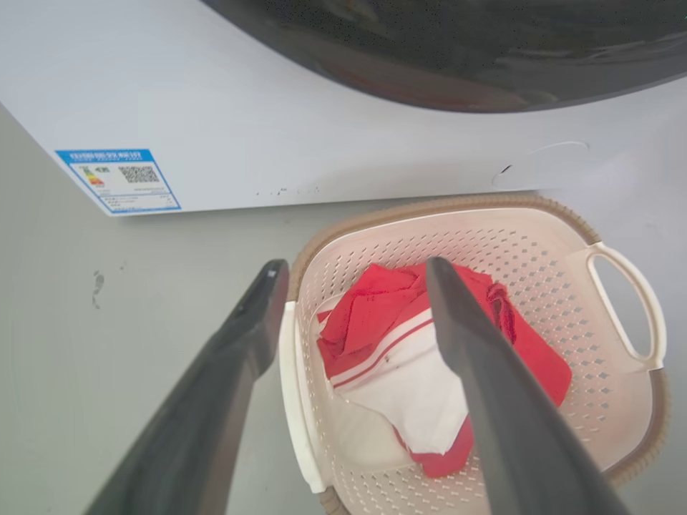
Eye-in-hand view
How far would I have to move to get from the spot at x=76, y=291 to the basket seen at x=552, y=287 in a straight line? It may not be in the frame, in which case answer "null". around 51.3 cm
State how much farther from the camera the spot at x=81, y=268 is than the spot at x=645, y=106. around 7.1 cm
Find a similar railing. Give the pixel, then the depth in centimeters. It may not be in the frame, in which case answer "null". null
